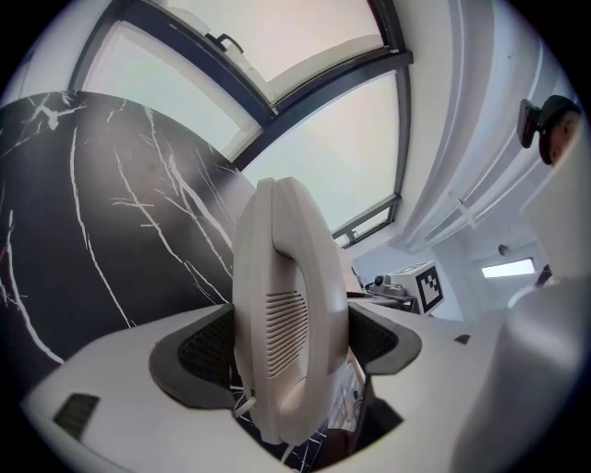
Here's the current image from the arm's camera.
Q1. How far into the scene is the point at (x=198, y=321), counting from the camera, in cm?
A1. Looks like 6.9 cm.

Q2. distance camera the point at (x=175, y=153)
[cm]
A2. About 20.4 cm from the camera.

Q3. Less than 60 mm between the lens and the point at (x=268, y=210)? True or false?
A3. false

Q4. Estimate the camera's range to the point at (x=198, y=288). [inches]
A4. I'd say 5.6 in.

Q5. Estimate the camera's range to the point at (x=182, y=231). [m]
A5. Its depth is about 0.161 m.

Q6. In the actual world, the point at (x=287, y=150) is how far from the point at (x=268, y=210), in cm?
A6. The distance is about 85.0 cm.

